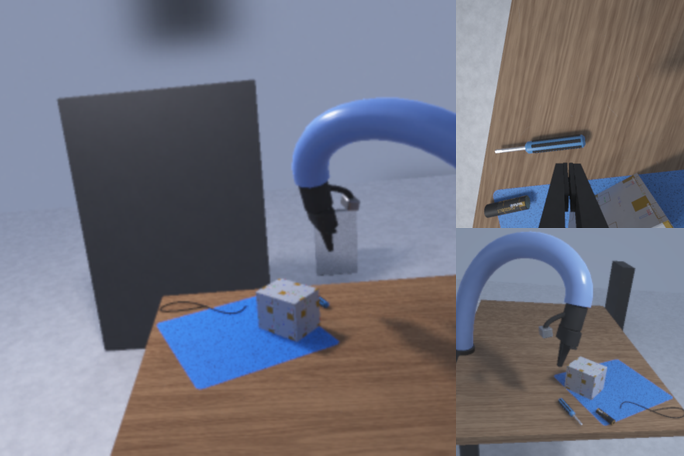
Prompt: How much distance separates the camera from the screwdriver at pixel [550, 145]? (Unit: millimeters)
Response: 222

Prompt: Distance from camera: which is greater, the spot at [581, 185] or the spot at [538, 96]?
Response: spot at [538, 96]

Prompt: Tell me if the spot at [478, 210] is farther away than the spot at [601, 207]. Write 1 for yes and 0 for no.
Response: 1

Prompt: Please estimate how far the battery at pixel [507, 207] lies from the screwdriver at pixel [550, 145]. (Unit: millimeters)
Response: 110

